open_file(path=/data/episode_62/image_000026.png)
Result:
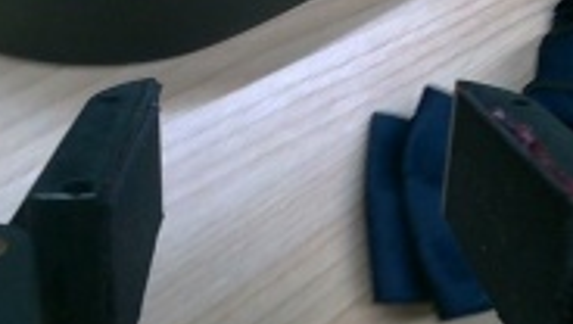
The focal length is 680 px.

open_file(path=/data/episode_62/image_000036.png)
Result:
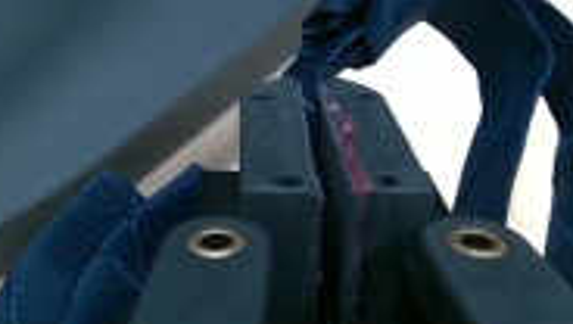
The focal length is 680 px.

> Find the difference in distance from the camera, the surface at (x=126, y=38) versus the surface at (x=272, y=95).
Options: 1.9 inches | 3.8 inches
3.8 inches
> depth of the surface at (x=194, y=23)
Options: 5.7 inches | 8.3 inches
8.3 inches
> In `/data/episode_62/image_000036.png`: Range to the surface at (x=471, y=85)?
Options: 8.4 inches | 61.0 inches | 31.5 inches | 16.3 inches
8.4 inches
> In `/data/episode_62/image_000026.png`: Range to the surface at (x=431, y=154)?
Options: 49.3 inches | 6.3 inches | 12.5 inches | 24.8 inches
6.3 inches
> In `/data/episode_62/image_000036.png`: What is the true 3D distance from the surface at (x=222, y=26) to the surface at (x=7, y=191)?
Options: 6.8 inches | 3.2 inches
3.2 inches
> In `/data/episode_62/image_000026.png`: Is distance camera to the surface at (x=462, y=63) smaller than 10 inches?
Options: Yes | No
Yes
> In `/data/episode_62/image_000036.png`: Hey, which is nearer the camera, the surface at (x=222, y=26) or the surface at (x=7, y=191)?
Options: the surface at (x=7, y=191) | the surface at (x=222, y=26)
the surface at (x=7, y=191)
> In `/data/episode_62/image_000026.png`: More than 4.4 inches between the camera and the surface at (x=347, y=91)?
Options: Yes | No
Yes
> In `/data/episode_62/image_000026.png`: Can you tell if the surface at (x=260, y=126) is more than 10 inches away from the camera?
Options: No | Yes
No
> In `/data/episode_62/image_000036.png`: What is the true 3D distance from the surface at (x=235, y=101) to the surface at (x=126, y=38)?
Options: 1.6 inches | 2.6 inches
1.6 inches
